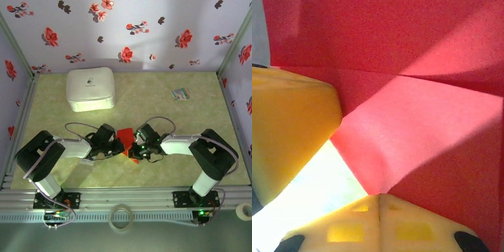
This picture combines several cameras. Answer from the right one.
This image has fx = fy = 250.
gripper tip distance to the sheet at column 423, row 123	4 centimeters
